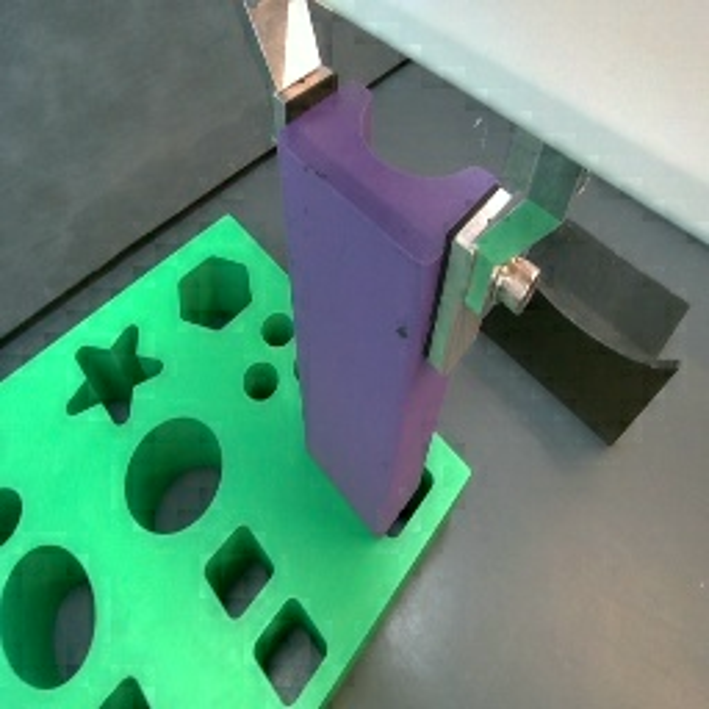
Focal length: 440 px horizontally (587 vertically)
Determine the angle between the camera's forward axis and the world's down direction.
About 37 degrees.

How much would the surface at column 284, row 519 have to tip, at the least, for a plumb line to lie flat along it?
About 90 degrees.

